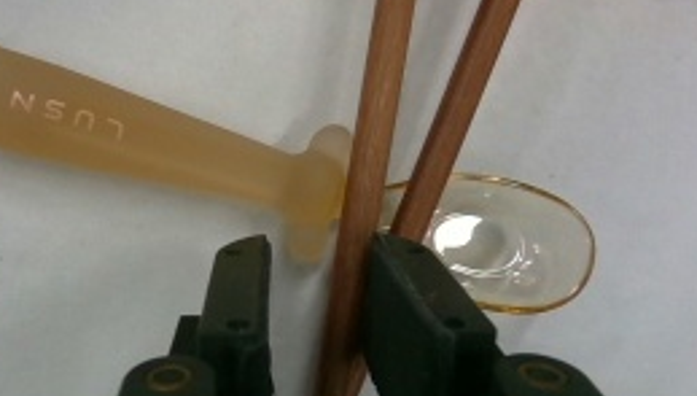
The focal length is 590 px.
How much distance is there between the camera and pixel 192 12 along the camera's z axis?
0.121 m

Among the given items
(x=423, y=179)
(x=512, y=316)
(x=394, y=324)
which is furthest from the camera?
(x=512, y=316)

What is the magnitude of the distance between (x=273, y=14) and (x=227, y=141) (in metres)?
0.031

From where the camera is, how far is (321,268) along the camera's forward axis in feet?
0.394

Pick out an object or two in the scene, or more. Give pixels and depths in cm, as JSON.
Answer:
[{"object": "amber spoon", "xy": [146, 141], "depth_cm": 10.5}]

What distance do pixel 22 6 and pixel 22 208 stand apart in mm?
41

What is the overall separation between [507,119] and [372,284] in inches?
2.42

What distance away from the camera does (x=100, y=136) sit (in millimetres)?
102

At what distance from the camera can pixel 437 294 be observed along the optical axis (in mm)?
81

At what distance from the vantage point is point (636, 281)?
143mm

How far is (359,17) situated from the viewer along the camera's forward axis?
0.132 m

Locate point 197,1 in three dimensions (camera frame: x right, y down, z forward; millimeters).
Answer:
(-32, -41, 122)

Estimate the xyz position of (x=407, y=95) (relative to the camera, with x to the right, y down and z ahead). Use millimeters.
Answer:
(12, -22, 133)

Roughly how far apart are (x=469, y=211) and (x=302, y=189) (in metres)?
0.039

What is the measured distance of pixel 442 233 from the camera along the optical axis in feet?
0.428

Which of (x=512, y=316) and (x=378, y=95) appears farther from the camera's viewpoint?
(x=512, y=316)

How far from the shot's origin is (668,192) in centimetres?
14.8

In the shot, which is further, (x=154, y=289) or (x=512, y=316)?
(x=512, y=316)
